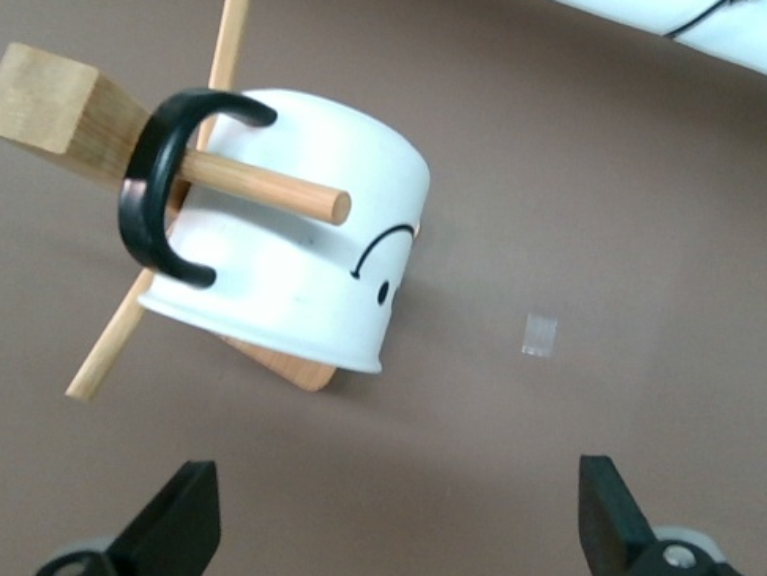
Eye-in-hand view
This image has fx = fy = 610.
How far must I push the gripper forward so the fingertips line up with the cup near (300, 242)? ~4.6 centimeters
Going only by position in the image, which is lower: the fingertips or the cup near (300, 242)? the fingertips
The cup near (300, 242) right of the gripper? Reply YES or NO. NO
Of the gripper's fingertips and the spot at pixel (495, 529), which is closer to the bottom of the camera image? the spot at pixel (495, 529)
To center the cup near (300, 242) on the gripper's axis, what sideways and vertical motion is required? 3.7 centimeters left, 5.8 centimeters up
